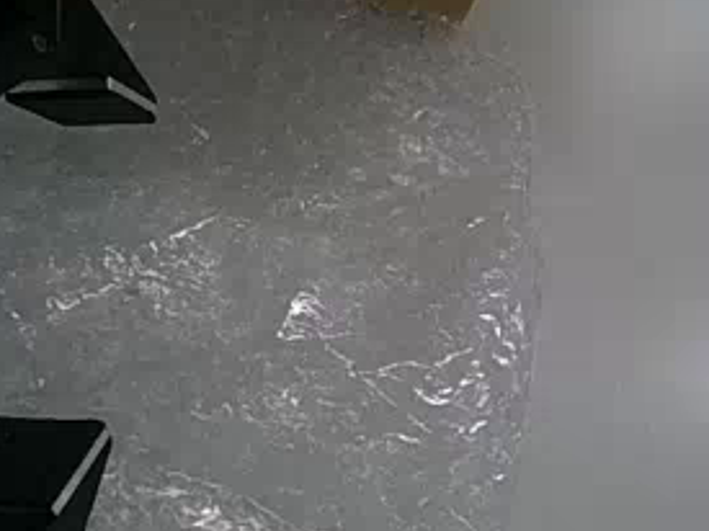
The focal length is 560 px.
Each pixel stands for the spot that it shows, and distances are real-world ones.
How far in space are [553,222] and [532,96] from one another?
64 millimetres

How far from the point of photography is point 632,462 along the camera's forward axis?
187mm

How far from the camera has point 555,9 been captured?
276 millimetres

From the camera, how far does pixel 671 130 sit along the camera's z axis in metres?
0.266

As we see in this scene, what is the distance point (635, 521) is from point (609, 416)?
35 millimetres

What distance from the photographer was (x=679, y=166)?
0.257 m

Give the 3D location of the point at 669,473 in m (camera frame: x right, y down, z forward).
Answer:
(0.114, 0.075, 0.191)

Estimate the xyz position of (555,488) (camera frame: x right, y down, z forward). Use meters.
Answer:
(0.065, 0.073, 0.175)

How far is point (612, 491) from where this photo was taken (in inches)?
7.12

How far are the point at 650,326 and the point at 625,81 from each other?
131 millimetres

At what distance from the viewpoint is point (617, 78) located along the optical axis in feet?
0.880

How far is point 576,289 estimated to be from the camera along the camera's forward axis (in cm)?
21.0

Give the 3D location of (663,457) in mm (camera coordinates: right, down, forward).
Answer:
(112, 70, 192)

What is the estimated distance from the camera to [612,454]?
18.6 cm

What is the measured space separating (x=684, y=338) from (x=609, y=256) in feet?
0.149

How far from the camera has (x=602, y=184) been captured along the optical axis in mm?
237
